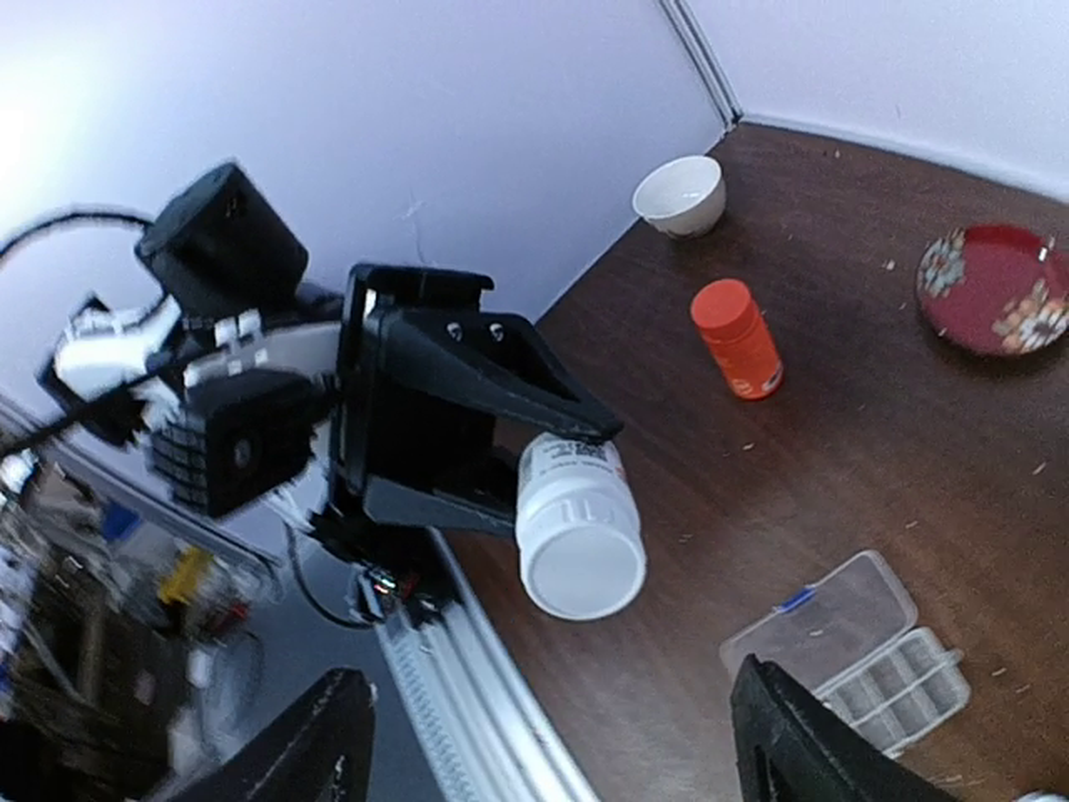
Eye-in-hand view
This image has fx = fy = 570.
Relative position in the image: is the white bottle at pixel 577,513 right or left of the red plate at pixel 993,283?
left

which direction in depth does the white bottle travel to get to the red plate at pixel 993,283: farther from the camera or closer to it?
farther

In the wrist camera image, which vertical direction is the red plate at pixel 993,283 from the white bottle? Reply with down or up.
up

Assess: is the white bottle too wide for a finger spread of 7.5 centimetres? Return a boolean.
false

